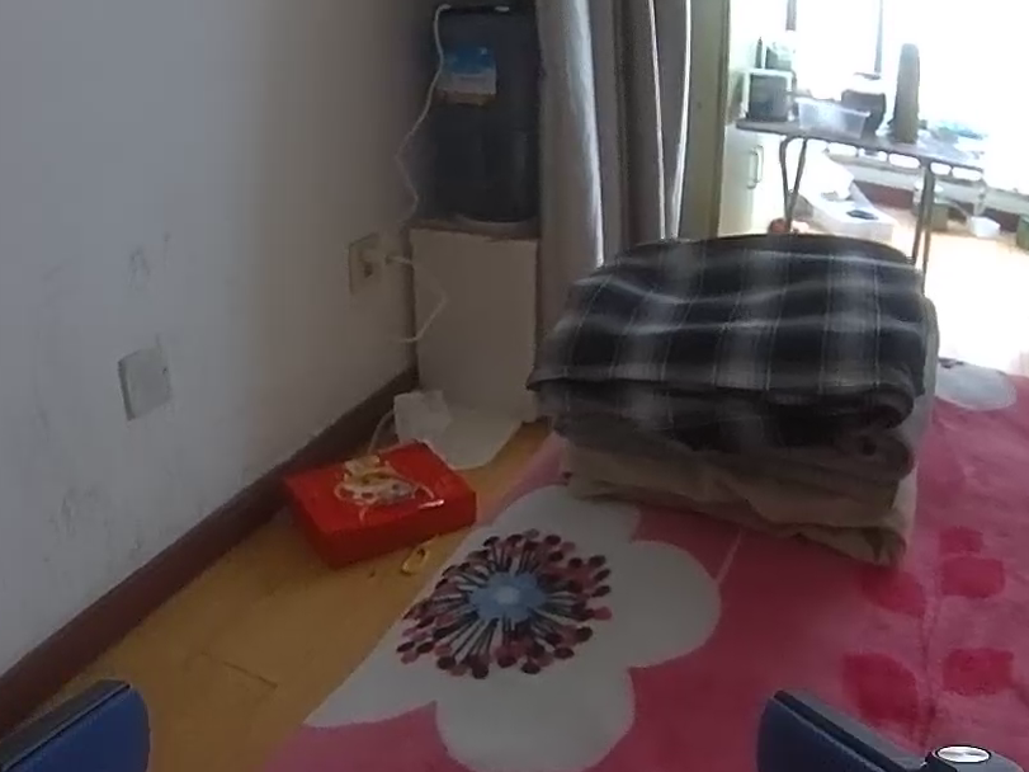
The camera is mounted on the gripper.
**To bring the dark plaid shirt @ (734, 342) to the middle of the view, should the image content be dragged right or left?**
left

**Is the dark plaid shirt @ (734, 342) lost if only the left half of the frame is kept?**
yes

